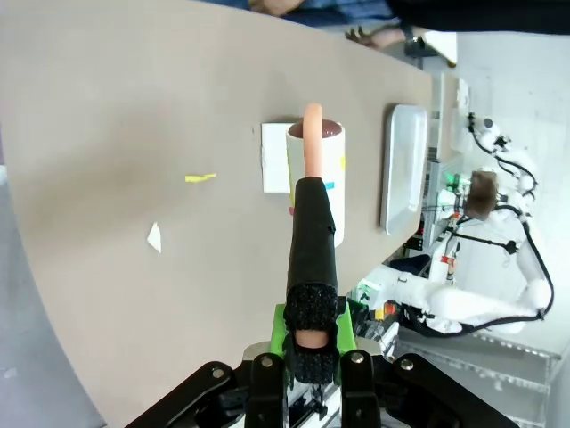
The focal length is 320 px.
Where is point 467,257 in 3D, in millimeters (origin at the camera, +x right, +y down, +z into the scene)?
(2193, 465, 3482)

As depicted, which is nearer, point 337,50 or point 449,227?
point 337,50

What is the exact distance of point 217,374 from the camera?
3.60 inches

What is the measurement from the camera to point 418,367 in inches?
3.53

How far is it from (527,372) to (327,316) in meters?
4.333

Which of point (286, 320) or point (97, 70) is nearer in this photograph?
point (286, 320)

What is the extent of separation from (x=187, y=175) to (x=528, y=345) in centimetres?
450.8

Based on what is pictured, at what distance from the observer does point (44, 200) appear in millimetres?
250

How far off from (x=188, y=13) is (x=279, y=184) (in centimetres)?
27.0

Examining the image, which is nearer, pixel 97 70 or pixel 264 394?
pixel 264 394

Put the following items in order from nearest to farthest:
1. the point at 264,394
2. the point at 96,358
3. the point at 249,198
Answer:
1. the point at 264,394
2. the point at 96,358
3. the point at 249,198

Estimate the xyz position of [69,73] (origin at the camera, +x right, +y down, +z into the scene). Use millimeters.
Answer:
(-206, -138, 238)

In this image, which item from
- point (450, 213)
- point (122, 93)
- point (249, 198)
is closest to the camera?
point (122, 93)

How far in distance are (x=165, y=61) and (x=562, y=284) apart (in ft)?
13.671

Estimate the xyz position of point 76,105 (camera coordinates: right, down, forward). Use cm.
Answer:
(-20.2, -10.9, 25.3)

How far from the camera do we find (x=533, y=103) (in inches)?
100.28

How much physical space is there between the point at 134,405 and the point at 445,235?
2.528 meters

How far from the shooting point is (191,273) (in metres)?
0.413

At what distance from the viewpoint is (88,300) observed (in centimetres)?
30.5

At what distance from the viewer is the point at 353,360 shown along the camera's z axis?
3.78 inches

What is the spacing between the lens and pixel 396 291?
3.620 feet

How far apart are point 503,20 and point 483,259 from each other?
11.792 ft

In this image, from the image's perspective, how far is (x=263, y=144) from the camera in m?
0.457
